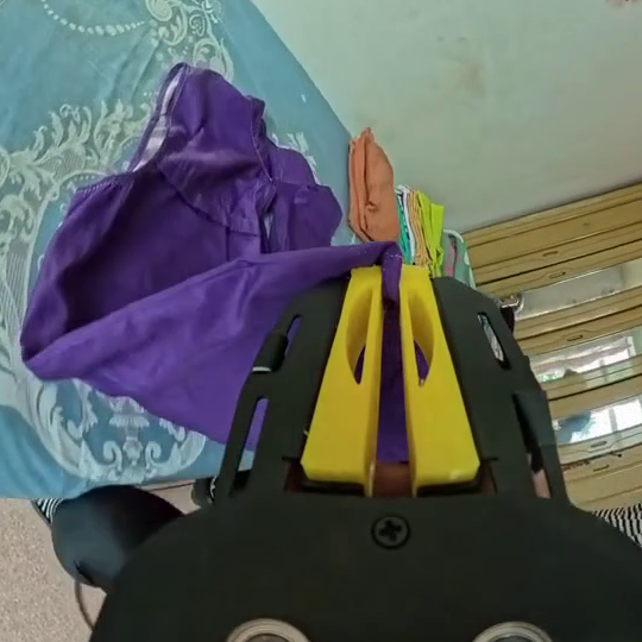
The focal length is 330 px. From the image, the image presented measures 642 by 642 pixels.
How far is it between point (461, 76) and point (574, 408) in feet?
6.172

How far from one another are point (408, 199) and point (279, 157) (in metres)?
0.820

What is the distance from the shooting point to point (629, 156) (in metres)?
1.204

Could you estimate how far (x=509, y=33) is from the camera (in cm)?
70.0

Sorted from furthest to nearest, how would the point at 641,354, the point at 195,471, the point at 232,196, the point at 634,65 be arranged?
the point at 641,354, the point at 634,65, the point at 232,196, the point at 195,471

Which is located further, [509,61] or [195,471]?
[509,61]

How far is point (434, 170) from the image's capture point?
4.833 ft

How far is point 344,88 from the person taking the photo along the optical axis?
39.10 inches

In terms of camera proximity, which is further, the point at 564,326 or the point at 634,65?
the point at 564,326

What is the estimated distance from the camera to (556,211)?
173.6cm

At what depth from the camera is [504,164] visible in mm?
1410

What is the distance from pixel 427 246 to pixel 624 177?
64.53 inches

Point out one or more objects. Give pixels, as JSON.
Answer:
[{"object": "purple vest", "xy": [172, 258]}]

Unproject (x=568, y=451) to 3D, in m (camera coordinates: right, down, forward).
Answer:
(1.421, 0.840, 1.550)

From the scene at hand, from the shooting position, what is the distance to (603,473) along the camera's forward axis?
1.394 meters

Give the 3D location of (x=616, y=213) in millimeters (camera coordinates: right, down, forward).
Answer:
(1874, -656, 1491)

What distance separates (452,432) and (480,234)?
2284 mm

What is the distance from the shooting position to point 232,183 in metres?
0.529
